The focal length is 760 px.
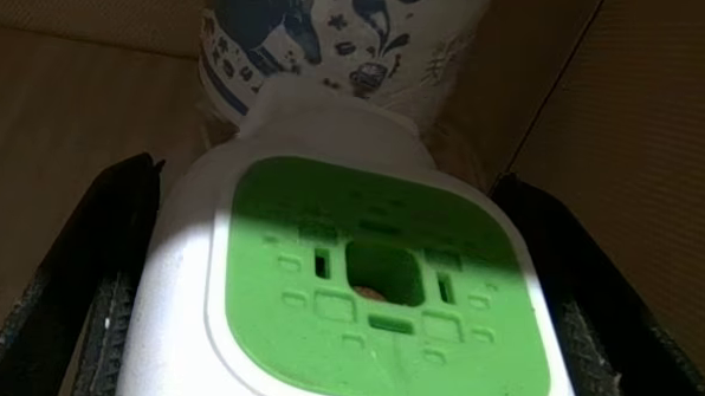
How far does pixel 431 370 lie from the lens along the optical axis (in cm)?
7.5

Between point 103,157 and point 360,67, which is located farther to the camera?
point 103,157

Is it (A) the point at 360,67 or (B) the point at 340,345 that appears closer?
(B) the point at 340,345

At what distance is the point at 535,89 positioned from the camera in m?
0.229

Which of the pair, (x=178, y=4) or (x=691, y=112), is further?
(x=178, y=4)

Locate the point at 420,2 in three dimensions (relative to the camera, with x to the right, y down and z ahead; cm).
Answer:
(1.4, -4.3, 17.1)

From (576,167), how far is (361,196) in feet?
0.402

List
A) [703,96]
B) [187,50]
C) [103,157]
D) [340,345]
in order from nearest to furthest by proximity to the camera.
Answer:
[340,345] → [703,96] → [103,157] → [187,50]

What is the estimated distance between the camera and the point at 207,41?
0.202m

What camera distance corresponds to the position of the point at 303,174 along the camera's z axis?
9.1 centimetres

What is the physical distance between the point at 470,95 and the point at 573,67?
0.133 ft

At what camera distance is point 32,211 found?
0.635 ft

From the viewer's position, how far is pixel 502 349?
80mm

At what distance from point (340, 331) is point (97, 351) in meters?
0.027

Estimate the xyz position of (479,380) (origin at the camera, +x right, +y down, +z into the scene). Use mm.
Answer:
(12, 18, 76)

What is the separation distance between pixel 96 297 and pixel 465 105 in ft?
0.590

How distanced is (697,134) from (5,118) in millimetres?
181

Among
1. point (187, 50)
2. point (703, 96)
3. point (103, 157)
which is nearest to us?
point (703, 96)

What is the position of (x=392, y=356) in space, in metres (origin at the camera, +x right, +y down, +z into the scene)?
(0.003, 0.015, 0.074)

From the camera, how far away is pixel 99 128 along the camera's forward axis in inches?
8.78

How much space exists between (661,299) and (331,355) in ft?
0.346

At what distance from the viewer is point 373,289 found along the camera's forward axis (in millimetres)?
88

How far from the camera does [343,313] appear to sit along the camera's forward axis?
0.077m
